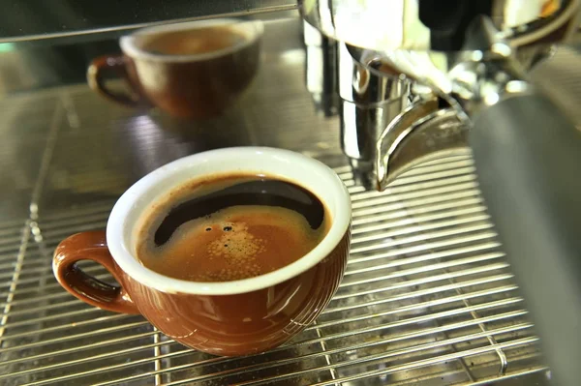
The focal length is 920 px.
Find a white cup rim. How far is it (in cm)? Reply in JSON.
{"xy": [225, 164], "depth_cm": 35.9}
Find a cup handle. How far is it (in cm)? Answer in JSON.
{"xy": [85, 281], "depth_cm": 33.4}
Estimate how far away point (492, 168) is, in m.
0.279
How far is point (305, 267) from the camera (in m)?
0.299
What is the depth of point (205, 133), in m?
0.489
